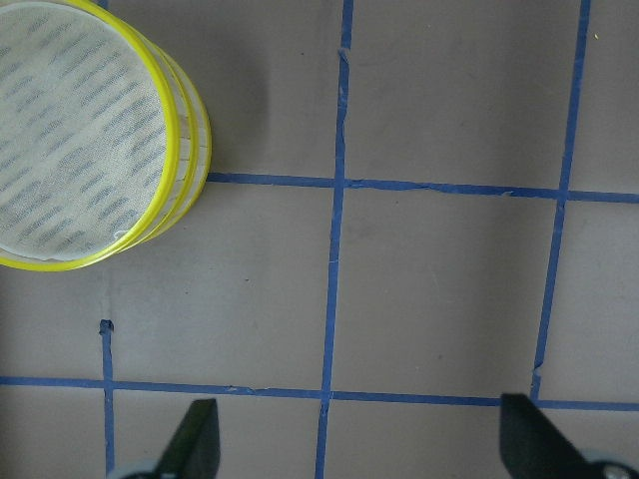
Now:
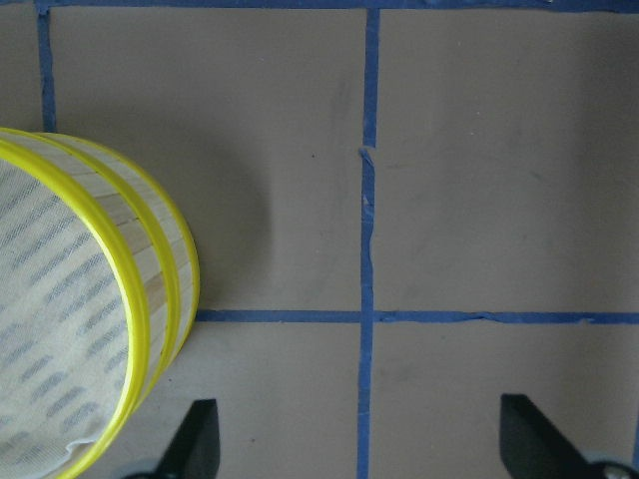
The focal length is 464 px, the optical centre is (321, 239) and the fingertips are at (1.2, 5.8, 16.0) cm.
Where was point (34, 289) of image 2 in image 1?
[96, 121]
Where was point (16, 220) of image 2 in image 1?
[86, 68]
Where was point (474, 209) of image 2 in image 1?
[424, 100]
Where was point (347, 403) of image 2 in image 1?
[322, 253]
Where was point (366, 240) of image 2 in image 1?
[341, 122]
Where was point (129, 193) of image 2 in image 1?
[167, 61]
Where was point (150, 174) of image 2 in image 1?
[178, 63]
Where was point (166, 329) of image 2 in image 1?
[189, 160]
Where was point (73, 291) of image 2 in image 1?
[124, 124]
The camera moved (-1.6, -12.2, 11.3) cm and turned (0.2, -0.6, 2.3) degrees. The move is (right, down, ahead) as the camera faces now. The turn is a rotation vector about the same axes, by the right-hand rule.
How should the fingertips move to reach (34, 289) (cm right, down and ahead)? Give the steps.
In image 1: (96, 121)
Lens distortion: small
With the camera's turn undone = (96, 121) rotated by (-0.2, 0.6, -2.3) degrees = (98, 132)
Shift in y = 132 − 289 = -157 px
Pixels from centre = 132 − 239 = -107 px
Depth = (focal length × move down − pixels from centre × move ahead) / shift = (464 × (-12.2) − (-107) × 11.3) / (-157) = (-5660.8 − (-1209.1)) / (-157) = -4451.7 / (-157) = 28.4 cm
Right of the camera = (x − centre x) × depth / focal length = (34 − 321) × 28.4 / 464 = -17.6 cm
Down from the camera = (y − centre y) × depth / focal length = (289 − 239) × 28.4 / 464 = 3.1 cm
From the fingertips = (right, down, depth) − fingertips = (-17.6, 3.1, 28.4) − (1.2, 5.8, 16.0) = (-18.8, -2.7, 12.4) cm
Between the fingers? no
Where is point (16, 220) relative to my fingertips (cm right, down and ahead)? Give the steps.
In image 1: (86, 68)
Lens distortion: small
With the camera's turn undone = (86, 68) rotated by (-0.2, 0.6, -2.3) degrees = (86, 80)
Shift in y = 80 − 220 = -140 px
Pixels from centre = 80 − 239 = -159 px
Depth = (focal length × move down − pixels from centre × move ahead) / shift = (464 × (-12.2) − (-159) × 11.3) / (-140) = (-5660.8 − (-1796.7)) / (-140) = -3864.1 / (-140) = 27.6 cm
Right of the camera = (x − centre x) × depth / focal length = (16 − 321) × 27.6 / 464 = -18.1 cm
Down from the camera = (y − centre y) × depth / focal length = (220 − 239) × 27.6 / 464 = -1.1 cm
From the fingertips = (right, down, depth) − fingertips = (-18.1, -1.1, 27.6) − (1.2, 5.8, 16.0) = (-19.3, -6.9, 11.6) cm
Between the fingers? no
